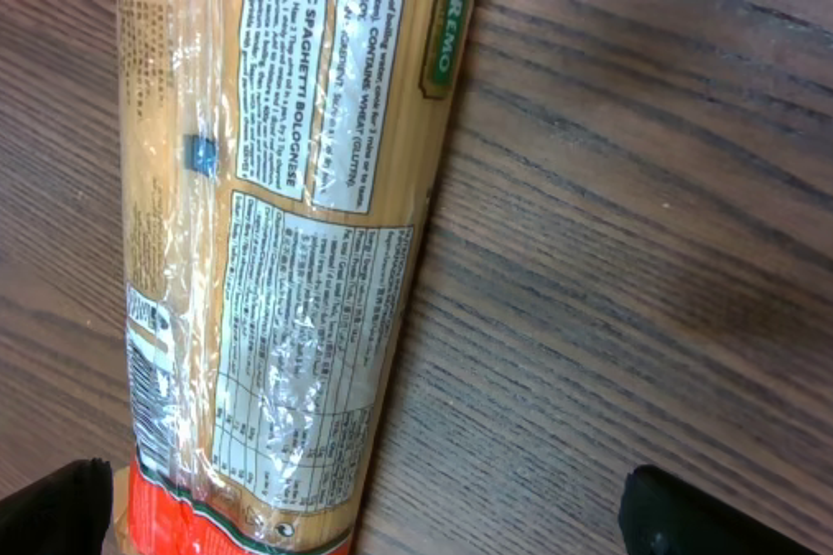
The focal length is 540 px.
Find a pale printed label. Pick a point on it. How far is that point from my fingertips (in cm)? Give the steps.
Where the fingertips would meet: pixel (367, 490), depth ≈ 9.5 cm
Pale printed label: pixel (313, 279), depth ≈ 11.6 cm
Ahead = object depth - fingertip depth = 11.6 - 9.5 = 2.1 cm
Right of the fingertips ≈ -1.2 cm
Down from the fingertips ≈ -3.8 cm
Straight-line distance = sqrt(ahead^2 + right^2 + down^2) = sqrt(2.1^2 + (-1.2)^2 + (-3.8)^2) = 4.5 cm
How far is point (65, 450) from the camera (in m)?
0.242
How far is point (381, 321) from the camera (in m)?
0.125
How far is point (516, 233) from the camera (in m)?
0.125
